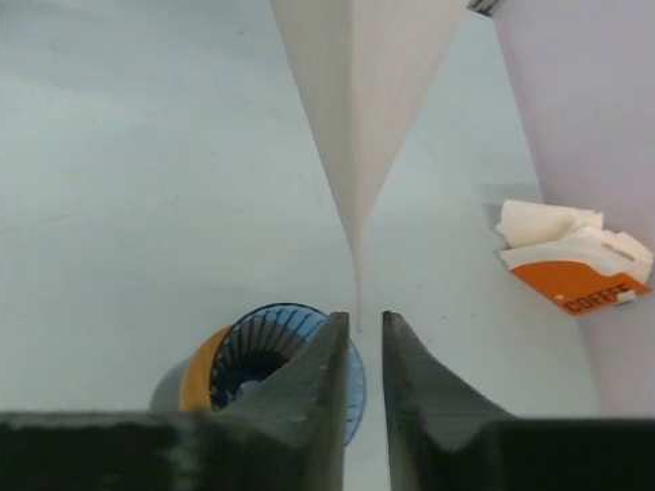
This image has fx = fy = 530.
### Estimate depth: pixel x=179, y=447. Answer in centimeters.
Pixel x=179, y=447 appears at a camera distance of 3.4 centimeters.

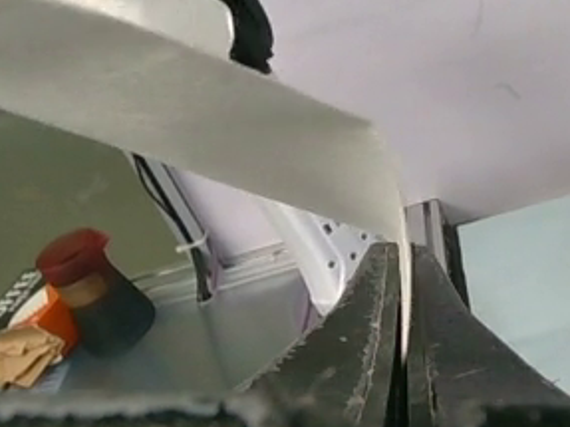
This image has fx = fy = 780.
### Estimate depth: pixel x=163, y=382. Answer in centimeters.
Pixel x=163, y=382 appears at a camera distance of 88.3 centimeters.

